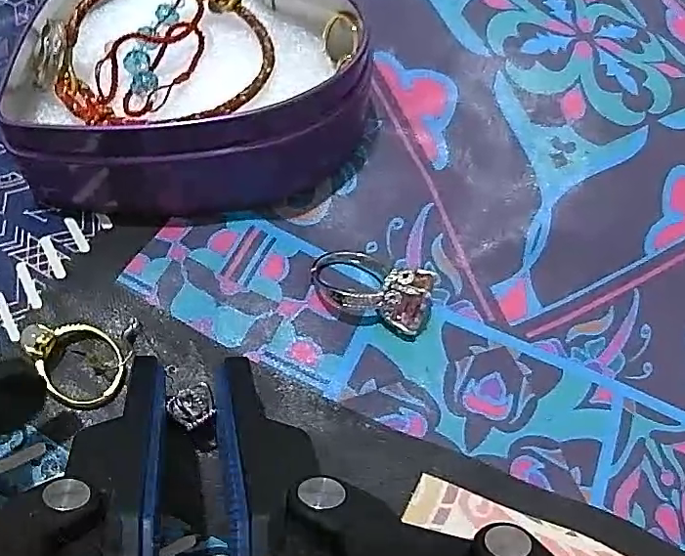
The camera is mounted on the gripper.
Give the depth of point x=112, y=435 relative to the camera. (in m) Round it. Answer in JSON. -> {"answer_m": 0.09}
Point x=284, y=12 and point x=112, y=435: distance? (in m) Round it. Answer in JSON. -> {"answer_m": 0.13}
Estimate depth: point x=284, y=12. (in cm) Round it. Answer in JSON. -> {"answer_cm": 17}
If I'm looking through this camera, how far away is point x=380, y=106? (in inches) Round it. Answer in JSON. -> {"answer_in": 7}
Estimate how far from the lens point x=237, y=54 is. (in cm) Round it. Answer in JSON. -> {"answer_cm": 16}
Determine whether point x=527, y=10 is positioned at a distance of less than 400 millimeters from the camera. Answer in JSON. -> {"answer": true}
